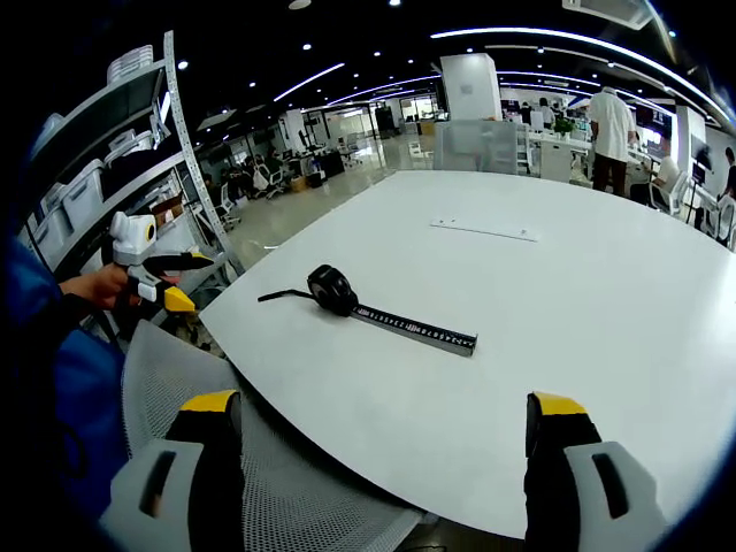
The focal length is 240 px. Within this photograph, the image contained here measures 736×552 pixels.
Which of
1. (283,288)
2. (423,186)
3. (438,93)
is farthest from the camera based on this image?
(438,93)

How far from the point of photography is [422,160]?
14.567ft

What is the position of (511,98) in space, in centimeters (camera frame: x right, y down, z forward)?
(321.9, -444.6, 397.6)

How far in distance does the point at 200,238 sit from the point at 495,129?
1.860 m

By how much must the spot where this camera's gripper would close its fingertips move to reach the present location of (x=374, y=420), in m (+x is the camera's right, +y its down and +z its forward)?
(-0.009, 0.116, 0.154)

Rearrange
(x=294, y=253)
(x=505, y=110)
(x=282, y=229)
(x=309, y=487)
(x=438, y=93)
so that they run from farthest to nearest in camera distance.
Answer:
(x=438, y=93), (x=505, y=110), (x=282, y=229), (x=294, y=253), (x=309, y=487)

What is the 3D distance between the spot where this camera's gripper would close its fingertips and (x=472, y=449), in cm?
19.5

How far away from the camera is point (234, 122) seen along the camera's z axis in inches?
186.69

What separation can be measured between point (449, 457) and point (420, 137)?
6567 millimetres

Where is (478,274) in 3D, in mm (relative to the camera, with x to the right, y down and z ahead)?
(201, -16, 458)

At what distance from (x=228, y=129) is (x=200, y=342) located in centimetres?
679.9

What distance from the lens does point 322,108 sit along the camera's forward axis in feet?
17.176

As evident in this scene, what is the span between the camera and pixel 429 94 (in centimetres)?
494.1

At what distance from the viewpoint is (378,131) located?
5476 millimetres

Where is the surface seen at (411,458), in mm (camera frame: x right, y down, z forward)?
(39, 206, 230)

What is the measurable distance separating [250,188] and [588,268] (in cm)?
642.3

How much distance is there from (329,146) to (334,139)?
33.4 centimetres

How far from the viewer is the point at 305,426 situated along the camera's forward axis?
0.935 feet

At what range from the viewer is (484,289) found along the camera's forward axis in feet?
1.383

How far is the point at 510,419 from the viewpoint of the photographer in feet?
0.771

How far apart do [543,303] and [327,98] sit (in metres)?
7.281

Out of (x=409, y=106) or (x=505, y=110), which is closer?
(x=505, y=110)

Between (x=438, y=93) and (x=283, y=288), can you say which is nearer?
(x=283, y=288)

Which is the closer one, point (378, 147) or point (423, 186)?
point (423, 186)

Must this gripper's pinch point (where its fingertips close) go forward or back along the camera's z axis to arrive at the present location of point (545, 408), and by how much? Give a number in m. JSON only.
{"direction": "back", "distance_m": 0.055}

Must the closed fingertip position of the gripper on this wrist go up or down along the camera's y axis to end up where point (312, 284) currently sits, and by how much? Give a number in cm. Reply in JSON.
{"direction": "up", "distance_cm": 5.7}

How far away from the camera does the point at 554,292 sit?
0.370 m
